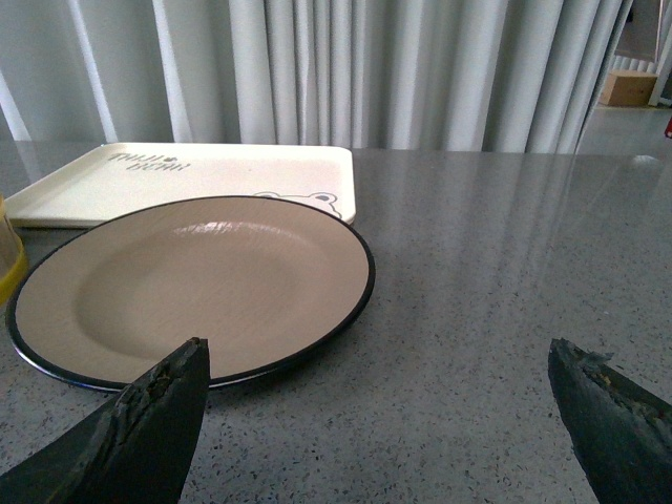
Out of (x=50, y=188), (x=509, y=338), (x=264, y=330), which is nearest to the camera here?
(x=264, y=330)

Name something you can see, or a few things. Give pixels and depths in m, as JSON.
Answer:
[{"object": "table", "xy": [504, 264], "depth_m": 0.384}]

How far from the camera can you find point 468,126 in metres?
0.695

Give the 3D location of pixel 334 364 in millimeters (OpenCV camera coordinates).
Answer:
(-1, 69, 270)

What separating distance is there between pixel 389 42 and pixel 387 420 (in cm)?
58.8

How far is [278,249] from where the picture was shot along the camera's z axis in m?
0.346

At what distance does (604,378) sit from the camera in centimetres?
8.2

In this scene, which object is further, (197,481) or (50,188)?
(50,188)

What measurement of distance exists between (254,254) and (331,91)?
0.412 metres

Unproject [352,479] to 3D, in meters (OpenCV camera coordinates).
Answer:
(0.008, 0.109, 0.203)

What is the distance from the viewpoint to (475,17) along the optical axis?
611mm

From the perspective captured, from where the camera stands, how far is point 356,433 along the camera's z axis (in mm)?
226

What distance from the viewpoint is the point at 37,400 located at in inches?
9.53

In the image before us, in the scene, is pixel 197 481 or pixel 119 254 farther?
pixel 119 254

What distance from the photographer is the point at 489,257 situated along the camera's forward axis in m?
0.394

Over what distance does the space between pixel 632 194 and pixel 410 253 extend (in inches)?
14.09

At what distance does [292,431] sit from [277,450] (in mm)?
14

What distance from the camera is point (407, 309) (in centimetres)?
32.3
